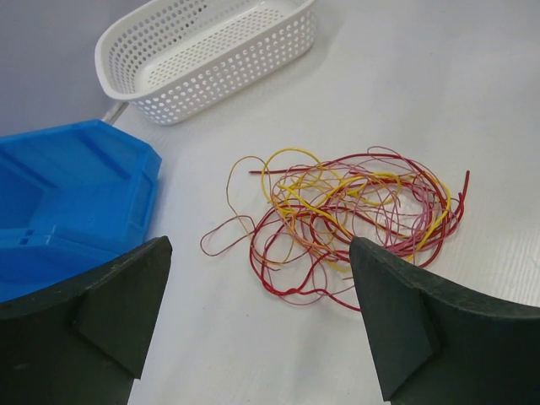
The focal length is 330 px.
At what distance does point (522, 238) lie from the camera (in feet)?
1.017

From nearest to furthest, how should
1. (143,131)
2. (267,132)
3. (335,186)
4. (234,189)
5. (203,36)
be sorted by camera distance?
(335,186) < (234,189) < (267,132) < (143,131) < (203,36)

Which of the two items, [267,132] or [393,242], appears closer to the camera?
[393,242]

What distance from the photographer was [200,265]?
0.386m

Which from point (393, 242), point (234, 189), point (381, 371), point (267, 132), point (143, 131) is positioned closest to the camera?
point (381, 371)

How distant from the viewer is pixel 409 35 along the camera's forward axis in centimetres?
48.0

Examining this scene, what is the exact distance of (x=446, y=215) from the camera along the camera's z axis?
1.074ft

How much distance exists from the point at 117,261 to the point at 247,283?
0.850ft

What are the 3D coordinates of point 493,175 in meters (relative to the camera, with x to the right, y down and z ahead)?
(0.234, -0.033, 0.347)

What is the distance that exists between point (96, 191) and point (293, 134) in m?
0.303

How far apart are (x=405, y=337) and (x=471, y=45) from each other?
49.1 cm

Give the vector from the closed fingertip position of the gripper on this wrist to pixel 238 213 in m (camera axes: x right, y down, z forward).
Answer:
(-0.036, -0.009, 0.259)

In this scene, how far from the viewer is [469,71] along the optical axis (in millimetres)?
420

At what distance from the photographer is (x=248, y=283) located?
36.0 cm

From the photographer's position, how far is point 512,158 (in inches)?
13.78

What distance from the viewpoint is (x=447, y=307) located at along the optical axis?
7.0cm

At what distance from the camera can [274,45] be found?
464 millimetres

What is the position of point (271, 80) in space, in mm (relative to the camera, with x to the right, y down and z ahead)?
(-2, -196, 511)

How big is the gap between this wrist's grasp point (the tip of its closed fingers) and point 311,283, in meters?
0.207

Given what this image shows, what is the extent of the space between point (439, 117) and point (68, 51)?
0.557m

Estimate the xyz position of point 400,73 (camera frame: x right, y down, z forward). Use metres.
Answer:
(0.175, -0.182, 0.448)

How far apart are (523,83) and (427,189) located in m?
0.189

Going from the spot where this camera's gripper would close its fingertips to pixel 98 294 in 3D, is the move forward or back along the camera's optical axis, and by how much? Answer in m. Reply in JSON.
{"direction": "back", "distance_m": 0.061}

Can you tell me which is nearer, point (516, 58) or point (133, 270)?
point (133, 270)

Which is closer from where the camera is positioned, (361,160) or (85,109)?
(361,160)

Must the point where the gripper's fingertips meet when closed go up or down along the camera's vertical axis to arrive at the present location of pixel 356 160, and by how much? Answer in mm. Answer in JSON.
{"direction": "up", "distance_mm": 73}

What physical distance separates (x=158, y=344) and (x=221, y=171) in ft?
0.736
